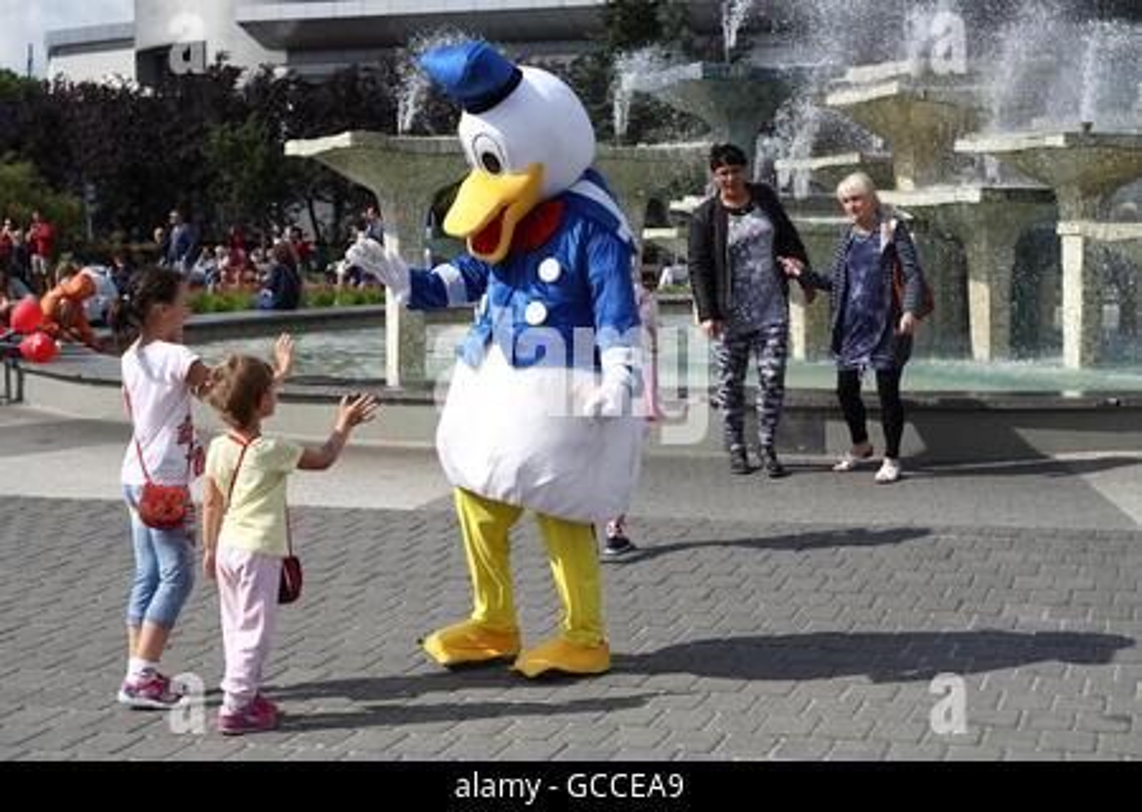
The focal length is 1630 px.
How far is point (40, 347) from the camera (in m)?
9.086
